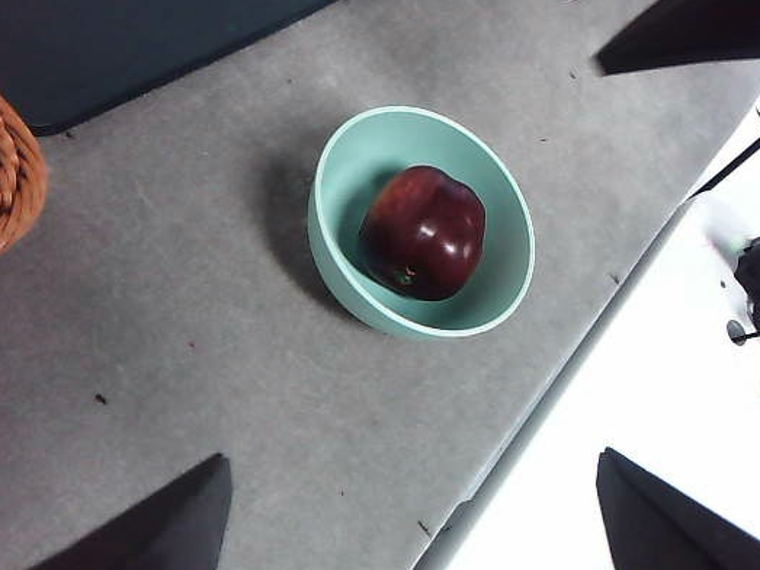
<question>Along the tool's pointing axis, how far past the tip is the teal bowl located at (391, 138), in centimetres?</question>
<answer>25</answer>
<question>Is the teal bowl to the gripper's left or to its right?</question>
<answer>left</answer>
<question>What forward advance puts the fingertips level with the dark maroon plum, in centimetres?</question>
<answer>20</answer>
<question>What is the up/down distance the TCP must travel in the tool frame to align with the teal bowl, in centimetres?</question>
<answer>up: 3</answer>
